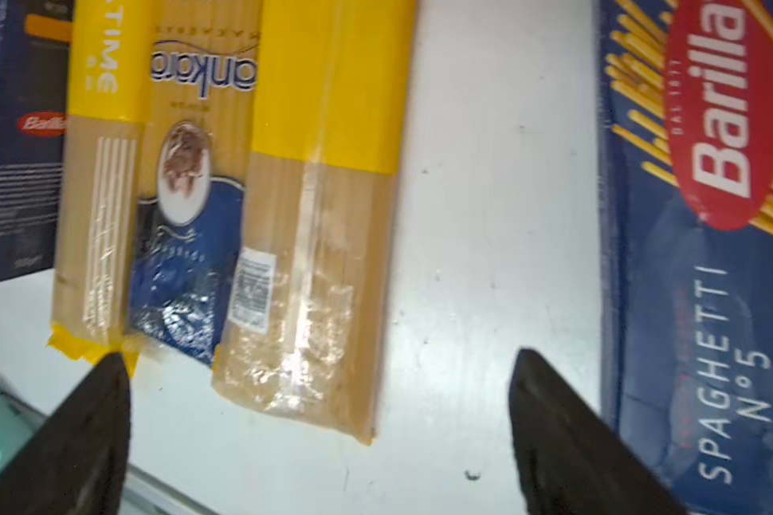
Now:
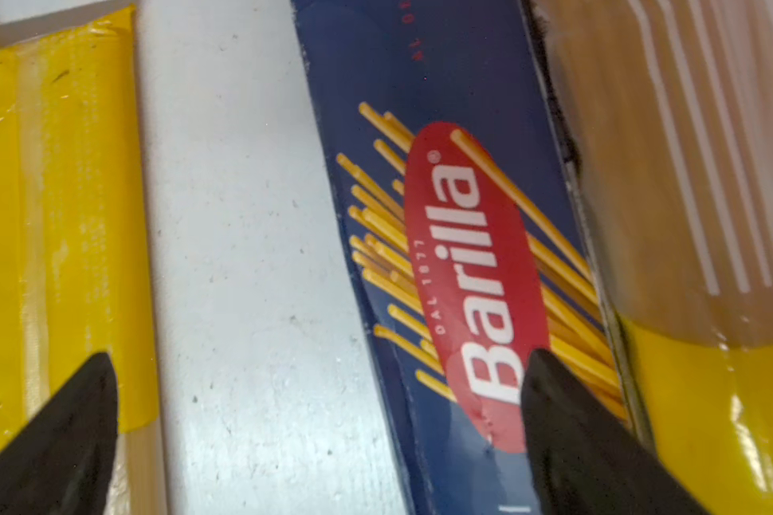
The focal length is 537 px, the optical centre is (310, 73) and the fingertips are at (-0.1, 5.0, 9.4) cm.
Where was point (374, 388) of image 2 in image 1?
[596, 173]
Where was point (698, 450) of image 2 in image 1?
out of view
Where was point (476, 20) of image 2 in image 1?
out of view
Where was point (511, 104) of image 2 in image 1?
out of view
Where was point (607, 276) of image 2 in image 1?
out of view
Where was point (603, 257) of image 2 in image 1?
out of view
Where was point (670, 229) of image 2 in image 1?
out of view
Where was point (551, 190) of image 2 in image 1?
out of view
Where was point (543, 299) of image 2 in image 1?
out of view
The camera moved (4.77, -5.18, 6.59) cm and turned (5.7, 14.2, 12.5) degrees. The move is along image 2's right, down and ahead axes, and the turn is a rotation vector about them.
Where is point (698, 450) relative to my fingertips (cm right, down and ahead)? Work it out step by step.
Match in image 1: out of view, so can't triangulate
Depth by eye ≈ 12.0 cm
Right of the camera ≈ 8.7 cm
Down from the camera ≈ 7.9 cm
From the fingertips = (right, down, depth) - fingertips = (8.7, 7.9, 12.0) - (-0.1, 5.0, 9.4) = (8.8, 2.9, 2.6) cm
Between the fingers? no
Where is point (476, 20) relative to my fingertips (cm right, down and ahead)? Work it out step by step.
Match in image 1: out of view, so can't triangulate
Depth by eye ≈ 15.7 cm
Right of the camera = (x - centre x) × depth / focal length = (476 - 310) × 15.7 / 537 = 4.9 cm
Down from the camera = (y - centre y) × depth / focal length = (20 - 73) × 15.7 / 537 = -1.5 cm
From the fingertips = (right, down, depth) - fingertips = (4.9, -1.5, 15.7) - (-0.1, 5.0, 9.4) = (5.0, -6.5, 6.3) cm
Between the fingers? no
